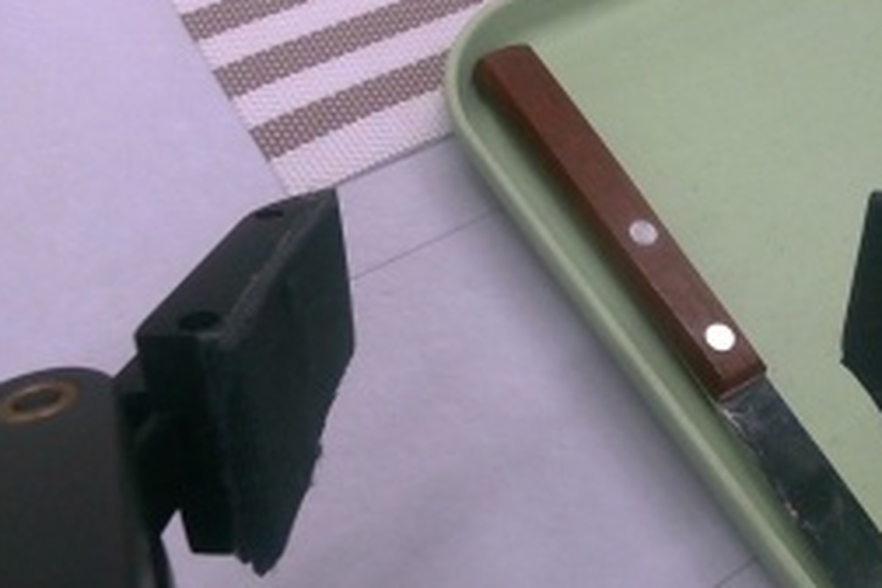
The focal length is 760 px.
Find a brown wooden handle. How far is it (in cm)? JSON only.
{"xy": [519, 85], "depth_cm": 17.7}
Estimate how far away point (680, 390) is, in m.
0.157
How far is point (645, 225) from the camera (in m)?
0.163
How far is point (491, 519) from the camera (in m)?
0.146
